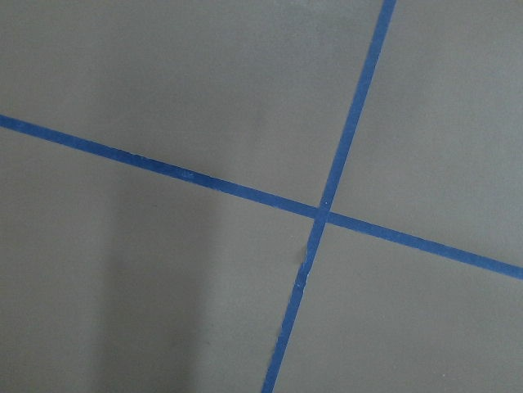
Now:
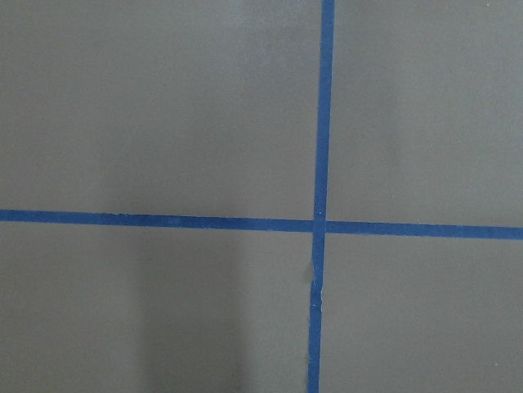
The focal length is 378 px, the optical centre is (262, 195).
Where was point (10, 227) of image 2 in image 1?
[22, 139]
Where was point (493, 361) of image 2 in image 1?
[441, 371]
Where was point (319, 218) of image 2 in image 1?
[324, 207]
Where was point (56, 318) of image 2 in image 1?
[49, 238]
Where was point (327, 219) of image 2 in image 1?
[331, 210]
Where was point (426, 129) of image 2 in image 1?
[444, 151]
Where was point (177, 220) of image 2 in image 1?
[190, 175]
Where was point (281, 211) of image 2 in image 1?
[290, 192]
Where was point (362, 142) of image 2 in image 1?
[382, 147]
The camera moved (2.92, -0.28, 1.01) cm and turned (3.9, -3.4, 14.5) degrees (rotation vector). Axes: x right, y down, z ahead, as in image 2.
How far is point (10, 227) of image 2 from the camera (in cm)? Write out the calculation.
In image 1: (22, 139)
Lens distortion: small
With the camera's turn undone = (22, 139) rotated by (-3.9, 3.4, -14.5) degrees = (50, 223)
Parallax in x = 50 - 10 = 40 px
Pixels from centre = 50 - 262 = -212 px
Depth = (focal length × move right - pixels from centre × move ahead) / parallax = (378 × 2.92 - (-212) × 1.01) / 40 = (1103.76 - (-214.12)) / 40 = 1317.88 / 40 = 32.9 cm
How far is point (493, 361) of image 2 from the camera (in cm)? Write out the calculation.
In image 1: (441, 371)
Lens distortion: small
With the camera's turn undone = (441, 371) rotated by (-3.9, 3.4, -14.5) degrees = (520, 352)
Parallax in x = 520 - 493 = 27 px
Pixels from centre = 520 - 262 = 258 px
Depth = (focal length × move right - pixels from centre × move ahead) / parallax = (378 × 2.92 - 258 × 1.01) / 27 = (1103.76 - 260.58) / 27 = 843.18 / 27 = 31.2 cm
